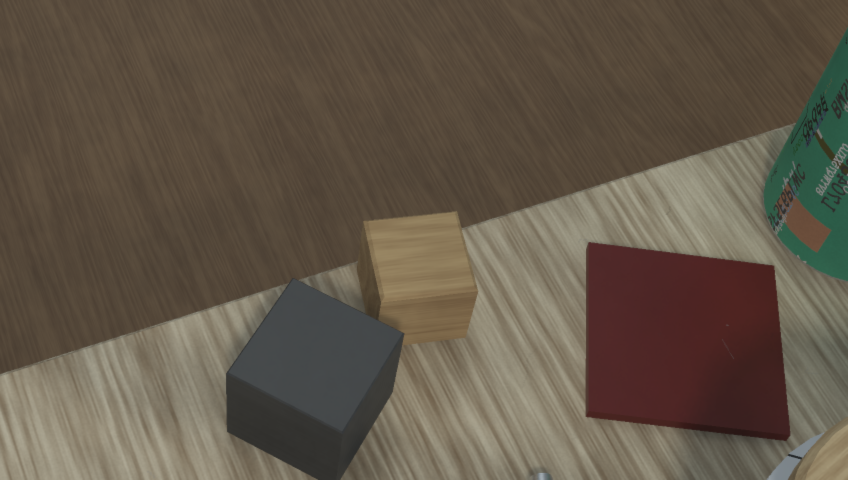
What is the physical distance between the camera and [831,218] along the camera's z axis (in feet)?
1.56

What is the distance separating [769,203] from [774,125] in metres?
1.26

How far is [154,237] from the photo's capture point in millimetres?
1514

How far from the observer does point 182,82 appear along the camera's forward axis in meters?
1.65

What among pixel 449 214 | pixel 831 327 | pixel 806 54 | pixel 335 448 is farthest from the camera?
pixel 806 54

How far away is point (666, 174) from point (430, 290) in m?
0.13

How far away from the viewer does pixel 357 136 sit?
1.63 metres

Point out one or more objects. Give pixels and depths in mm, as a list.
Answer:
- block (418, 276): 443 mm

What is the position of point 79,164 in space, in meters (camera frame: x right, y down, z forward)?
(-0.406, -0.089, 1.560)

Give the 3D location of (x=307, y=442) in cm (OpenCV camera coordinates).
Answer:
(-3.6, 6.3, 41.5)

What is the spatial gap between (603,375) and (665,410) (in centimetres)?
2.4

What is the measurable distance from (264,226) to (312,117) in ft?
0.58

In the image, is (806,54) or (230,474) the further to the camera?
(806,54)

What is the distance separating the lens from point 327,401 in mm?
404

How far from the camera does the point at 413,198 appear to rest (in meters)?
1.59

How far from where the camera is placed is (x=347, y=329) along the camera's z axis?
0.42 metres

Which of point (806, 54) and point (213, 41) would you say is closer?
point (213, 41)

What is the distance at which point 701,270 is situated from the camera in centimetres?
49.3
